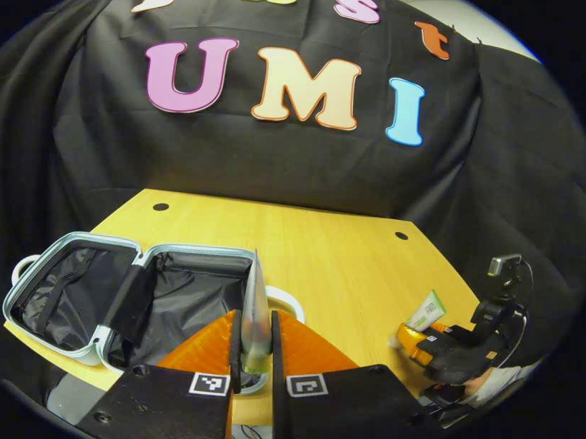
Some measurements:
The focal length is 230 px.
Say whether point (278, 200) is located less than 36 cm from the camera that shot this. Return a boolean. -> false
